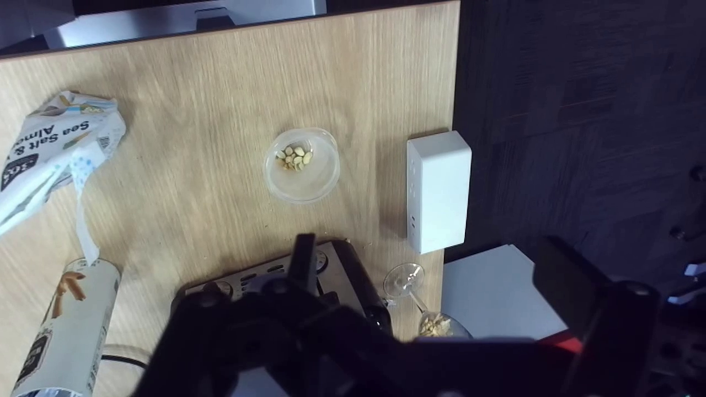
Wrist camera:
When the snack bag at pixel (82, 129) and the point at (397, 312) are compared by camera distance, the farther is the point at (397, 312).
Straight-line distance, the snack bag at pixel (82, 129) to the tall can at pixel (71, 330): 9 inches.
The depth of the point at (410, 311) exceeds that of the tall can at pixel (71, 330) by 14 inches.
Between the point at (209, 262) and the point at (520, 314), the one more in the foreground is the point at (209, 262).
